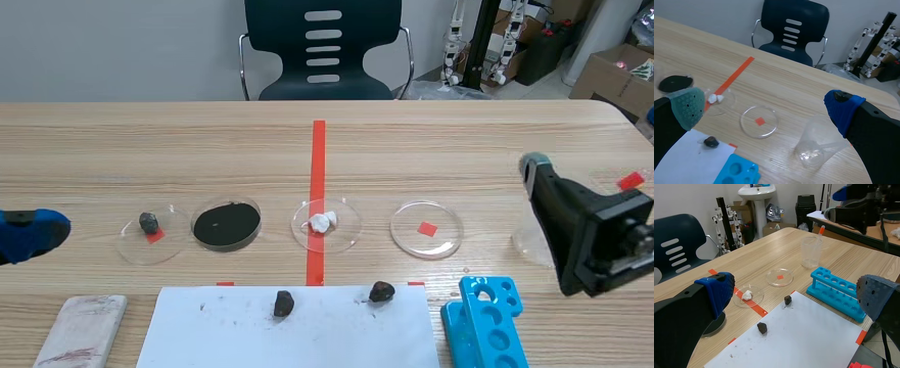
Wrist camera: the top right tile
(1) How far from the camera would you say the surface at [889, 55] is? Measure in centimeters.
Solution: 173.6
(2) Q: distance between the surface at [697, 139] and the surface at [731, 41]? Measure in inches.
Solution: 16.6
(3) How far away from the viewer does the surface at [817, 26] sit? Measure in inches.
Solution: 38.6
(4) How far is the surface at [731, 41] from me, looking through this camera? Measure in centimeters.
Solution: 60.9
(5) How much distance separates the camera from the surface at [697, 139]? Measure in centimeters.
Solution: 31.7
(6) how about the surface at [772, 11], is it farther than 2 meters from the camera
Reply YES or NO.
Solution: NO.
